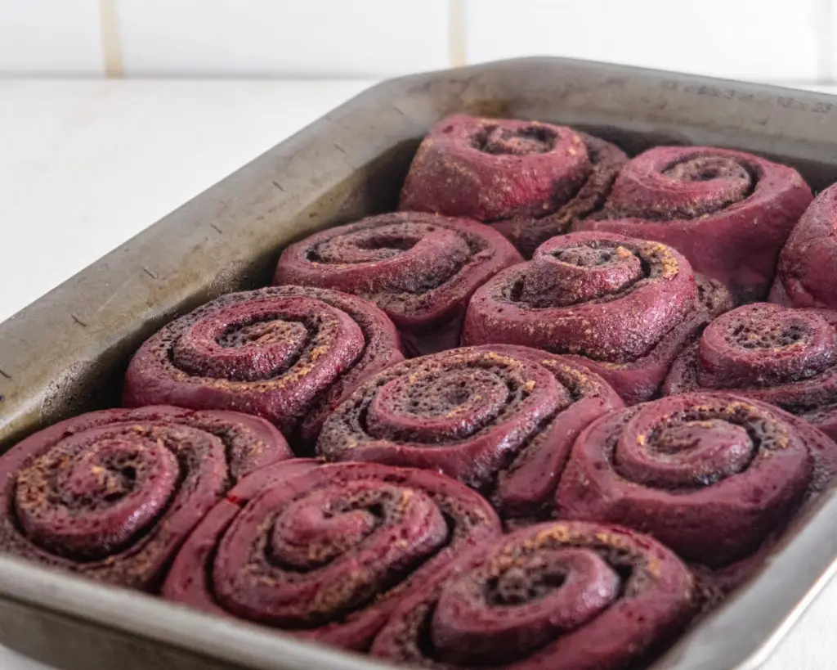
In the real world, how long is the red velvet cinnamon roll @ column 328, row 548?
8.0 centimeters.
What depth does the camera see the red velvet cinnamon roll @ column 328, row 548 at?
50.4 centimeters.
